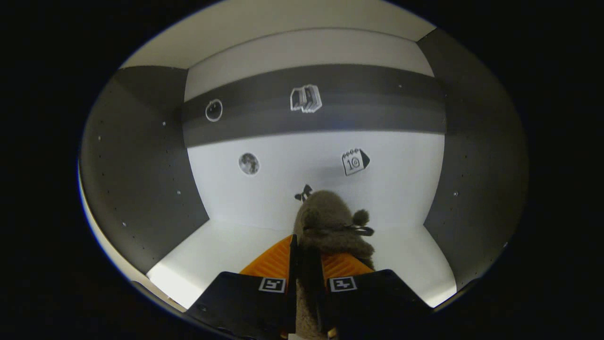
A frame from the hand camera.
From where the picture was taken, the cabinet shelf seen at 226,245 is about 9.2 in away.
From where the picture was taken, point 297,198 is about 9.7 in away.
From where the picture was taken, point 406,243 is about 7.6 in away.
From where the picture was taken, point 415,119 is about 6.6 in away.
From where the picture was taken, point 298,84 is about 7.3 in away.
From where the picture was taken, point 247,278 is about 2.4 in away.
